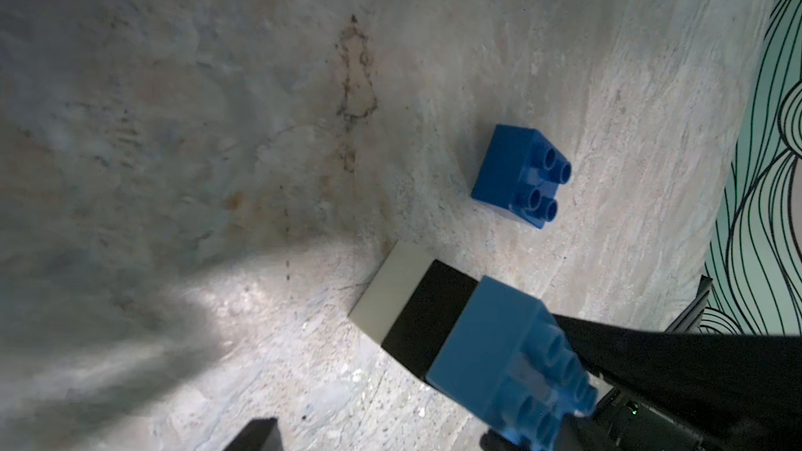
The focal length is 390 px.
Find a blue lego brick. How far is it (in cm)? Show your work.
Pixel: (507, 368)
Edge pixels: (483, 420), (555, 320)
Apparent size = √((555 - 483)² + (420 - 320)²) = 123 px
Real size ≈ 3.2 cm
Depth = focal length · real size / apparent size = 390 · 3.2 / 123 = 10.1 cm
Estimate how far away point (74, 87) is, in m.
0.077
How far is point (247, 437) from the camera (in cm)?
8.6
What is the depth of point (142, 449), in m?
0.101
